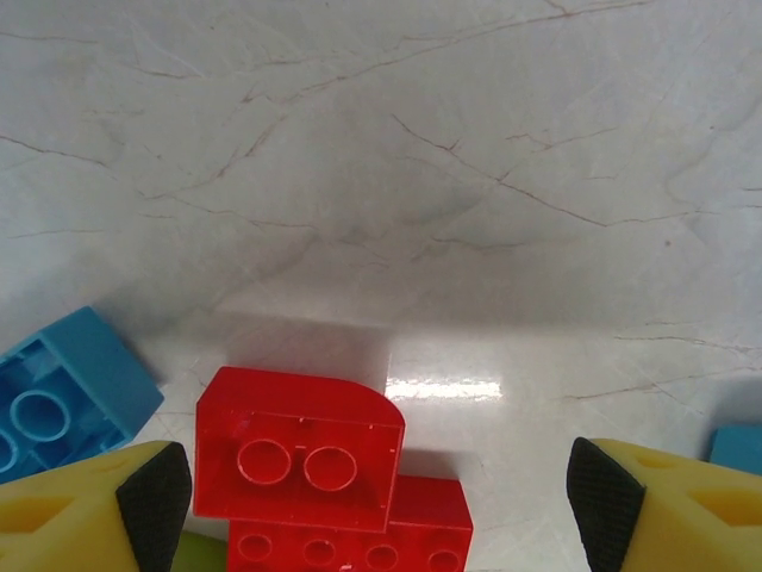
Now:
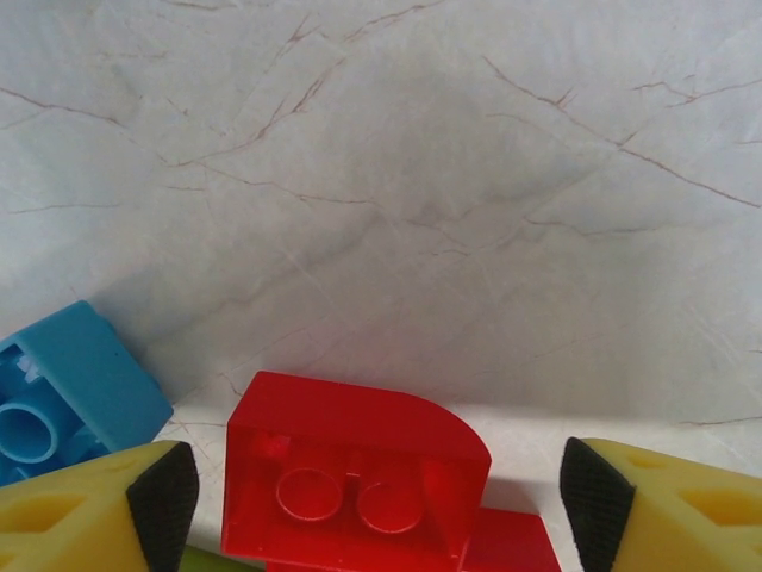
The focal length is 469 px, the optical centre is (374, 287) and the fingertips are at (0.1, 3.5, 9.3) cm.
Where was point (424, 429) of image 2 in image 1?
[355, 405]
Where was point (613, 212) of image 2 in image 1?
[498, 231]
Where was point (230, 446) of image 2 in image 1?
[199, 424]
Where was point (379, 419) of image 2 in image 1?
[320, 399]
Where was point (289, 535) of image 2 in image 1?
[249, 497]
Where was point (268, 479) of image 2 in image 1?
[231, 451]
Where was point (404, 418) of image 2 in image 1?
[340, 398]
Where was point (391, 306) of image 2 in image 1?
[329, 309]
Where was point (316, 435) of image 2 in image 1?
[268, 411]
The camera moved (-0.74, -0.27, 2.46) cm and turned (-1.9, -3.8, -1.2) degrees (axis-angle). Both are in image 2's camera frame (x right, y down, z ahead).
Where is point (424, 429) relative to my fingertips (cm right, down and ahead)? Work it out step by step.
In image 1: (355, 405)
Lens distortion: small
Corrected for the turn = (355, 405) rotated by (1.9, 3.8, 1.2) degrees = (384, 388)
Disparity in y = 388 - 429 = -41 px
Pixels from centre = 388 - 287 = 101 px
Depth = (focal length * move down - pixels from centre * move ahead) / disparity = (469 * (-0.27) - 101 * 2.46) / (-41) = (-126.63 - 248.46) / (-41) = -375.09 / (-41) = 9.1 cm
Right of the camera = (x - centre x) * depth / focal length = (424 - 374) * 9.1 / 469 = 1.0 cm
Down from the camera = (y - centre y) * depth / focal length = (429 - 287) * 9.1 / 469 = 2.8 cm
Offset = (right, down, depth) - fingertips = (1.0, 2.8, 9.1) - (0.1, 3.5, 9.3) = (0.9, -0.7, -0.2) cm
Would the fingertips close on that exact spot? yes
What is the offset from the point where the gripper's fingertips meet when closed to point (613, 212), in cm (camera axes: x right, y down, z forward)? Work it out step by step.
In image 1: (498, 231)
Lens distortion: small
Corrected for the turn = (498, 231) rotated by (1.9, 3.8, 1.2) degrees = (534, 217)
Disparity in x = 534 - 613 = -79 px
Pixels from centre = 534 - 374 = 160 px
Depth = (focal length * move right - pixels from centre * move ahead) / disparity = (469 * (-0.74) - 160 * 2.46) / (-79) = (-347.06 - 393.6) / (-79) = -740.66 / (-79) = 9.4 cm
Right of the camera = (x - centre x) * depth / focal length = (613 - 374) * 9.4 / 469 = 4.8 cm
Down from the camera = (y - centre y) * depth / focal length = (212 - 287) * 9.4 / 469 = -1.5 cm
Offset = (right, down, depth) - fingertips = (4.8, -1.5, 9.4) - (0.1, 3.5, 9.3) = (4.7, -5.0, 0.1) cm
Would the fingertips close on that exact spot? no
